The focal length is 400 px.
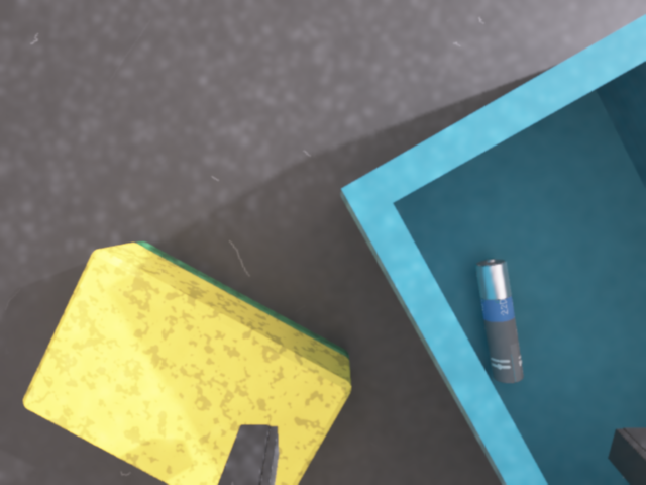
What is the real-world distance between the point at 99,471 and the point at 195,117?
152 mm

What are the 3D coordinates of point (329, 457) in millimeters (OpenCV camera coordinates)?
(3, 88, 163)

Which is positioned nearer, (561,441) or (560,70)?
(560,70)

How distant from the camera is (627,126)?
137 millimetres

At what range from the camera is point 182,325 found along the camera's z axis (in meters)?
0.128

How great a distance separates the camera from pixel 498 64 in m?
0.145

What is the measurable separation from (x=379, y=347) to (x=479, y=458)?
61mm

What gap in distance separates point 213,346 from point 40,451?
0.108m

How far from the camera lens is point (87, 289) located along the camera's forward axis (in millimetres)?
128

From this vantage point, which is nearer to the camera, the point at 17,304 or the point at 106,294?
the point at 106,294

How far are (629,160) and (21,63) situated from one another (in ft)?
0.755

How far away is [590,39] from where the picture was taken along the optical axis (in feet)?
0.469

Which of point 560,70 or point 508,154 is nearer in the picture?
point 560,70

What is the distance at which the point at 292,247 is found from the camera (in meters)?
0.155

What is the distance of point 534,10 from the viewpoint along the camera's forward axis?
0.143 meters

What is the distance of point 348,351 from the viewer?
158 mm

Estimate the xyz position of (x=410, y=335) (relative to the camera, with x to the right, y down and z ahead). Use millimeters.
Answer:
(34, 37, 156)
